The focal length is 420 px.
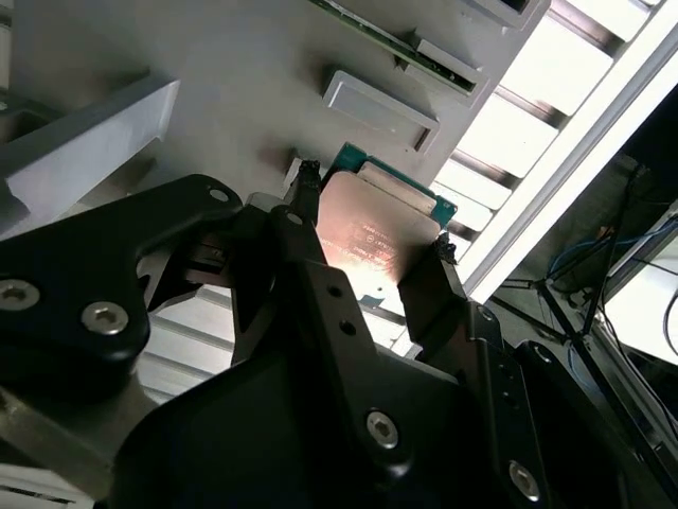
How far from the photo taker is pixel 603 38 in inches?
7.98

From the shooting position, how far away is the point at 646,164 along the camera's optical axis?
3.256 ft

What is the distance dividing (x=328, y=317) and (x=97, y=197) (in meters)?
0.221

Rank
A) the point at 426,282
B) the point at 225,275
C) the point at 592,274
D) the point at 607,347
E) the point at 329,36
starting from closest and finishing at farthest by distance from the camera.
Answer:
the point at 225,275 → the point at 426,282 → the point at 329,36 → the point at 607,347 → the point at 592,274

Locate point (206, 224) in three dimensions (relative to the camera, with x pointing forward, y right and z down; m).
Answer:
(0.098, -0.030, -0.007)

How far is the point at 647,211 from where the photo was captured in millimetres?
1115

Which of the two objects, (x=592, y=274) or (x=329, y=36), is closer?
(x=329, y=36)

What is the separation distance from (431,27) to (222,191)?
0.142 m

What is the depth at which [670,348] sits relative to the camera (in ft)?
4.244

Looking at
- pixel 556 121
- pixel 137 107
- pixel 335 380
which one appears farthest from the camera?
pixel 556 121

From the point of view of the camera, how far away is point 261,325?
95 millimetres

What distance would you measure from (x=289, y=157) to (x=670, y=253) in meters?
1.257

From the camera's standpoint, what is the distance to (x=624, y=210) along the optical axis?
1146 millimetres

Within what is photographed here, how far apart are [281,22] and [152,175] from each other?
0.108 metres

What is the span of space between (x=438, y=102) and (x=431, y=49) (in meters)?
0.036

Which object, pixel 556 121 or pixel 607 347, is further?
pixel 607 347

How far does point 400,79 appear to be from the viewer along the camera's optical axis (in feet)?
0.672

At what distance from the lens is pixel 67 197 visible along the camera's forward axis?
144 millimetres

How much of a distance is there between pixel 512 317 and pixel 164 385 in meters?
1.335

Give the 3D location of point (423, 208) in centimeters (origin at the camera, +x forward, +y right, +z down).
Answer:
(14.0, 2.9, -1.5)

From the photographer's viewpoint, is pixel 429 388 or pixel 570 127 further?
pixel 570 127

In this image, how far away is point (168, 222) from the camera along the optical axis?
89 millimetres

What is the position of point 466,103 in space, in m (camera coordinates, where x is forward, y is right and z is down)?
(0.197, 0.061, -0.070)
